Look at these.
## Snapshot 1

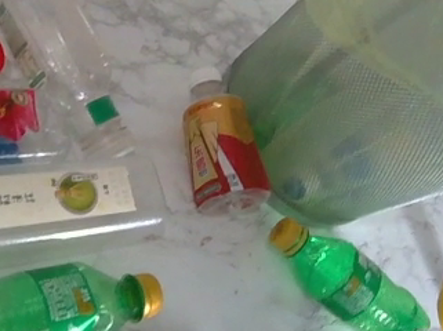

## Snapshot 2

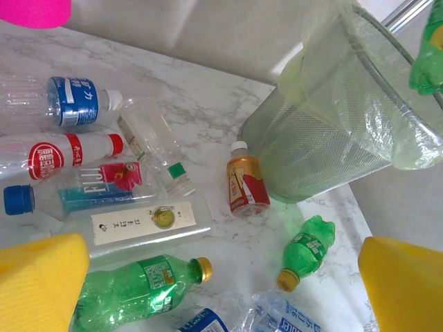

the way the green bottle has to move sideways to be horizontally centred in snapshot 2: right.
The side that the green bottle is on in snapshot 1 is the right.
